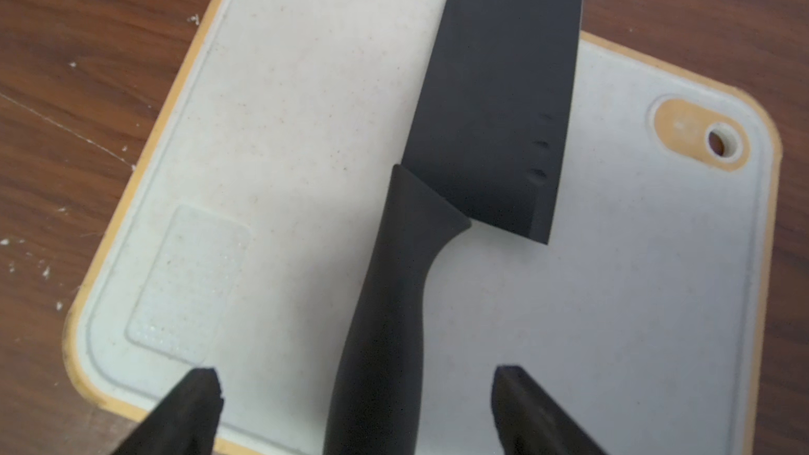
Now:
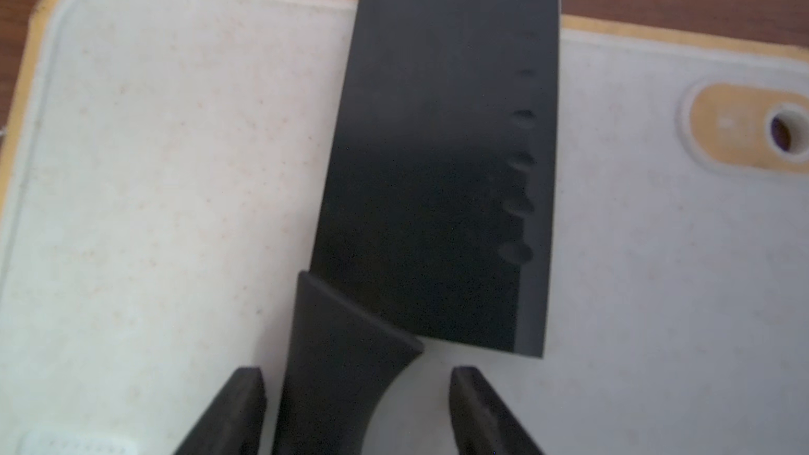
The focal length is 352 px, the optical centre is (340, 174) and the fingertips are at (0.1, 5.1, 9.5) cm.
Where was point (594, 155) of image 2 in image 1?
[586, 125]
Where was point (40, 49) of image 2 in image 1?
out of view
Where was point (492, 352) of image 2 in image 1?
[513, 235]
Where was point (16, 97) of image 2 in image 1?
out of view
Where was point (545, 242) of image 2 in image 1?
[556, 174]
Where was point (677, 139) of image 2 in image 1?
[644, 128]
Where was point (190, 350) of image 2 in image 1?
[296, 182]
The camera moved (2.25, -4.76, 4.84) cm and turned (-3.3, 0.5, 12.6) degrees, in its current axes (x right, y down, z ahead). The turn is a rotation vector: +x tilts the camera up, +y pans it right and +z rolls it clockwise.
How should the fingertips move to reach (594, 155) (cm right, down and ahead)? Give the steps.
Same point in image 1: (586, 125)
Lens distortion: small
With the camera's turn undone = (586, 125) rotated by (3.3, -0.5, -12.6) degrees = (566, 52)
Disparity in y = 52 - 155 = -103 px
Pixels from centre = 52 - 174 = -122 px
Depth = (focal length * move down - pixels from centre * move ahead) / disparity = (352 * (-4.76) - (-122) * 4.84) / (-103) = (-1675.52 - (-590.48)) / (-103) = -1085.04 / (-103) = 10.5 cm
Right of the camera = (x - centre x) * depth / focal length = (594 - 340) * 10.5 / 352 = 7.6 cm
Down from the camera = (y - centre y) * depth / focal length = (155 - 174) * 10.5 / 352 = -0.6 cm
From the fingertips = (right, down, depth) - fingertips = (7.6, -0.6, 10.5) - (0.1, 5.1, 9.5) = (7.5, -5.7, 1.0) cm
Would the fingertips close on that exact spot? no
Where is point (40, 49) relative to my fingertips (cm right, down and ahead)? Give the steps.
Same point in image 1: out of view, so can't triangulate
Depth by eye ~ 10.9 cm
Right of the camera ~ -9.4 cm
Down from the camera ~ -3.6 cm
From the fingertips = (right, down, depth) - fingertips = (-9.4, -3.6, 10.9) - (0.1, 5.1, 9.5) = (-9.5, -8.7, 1.4) cm
Would the fingertips close on that exact spot? no
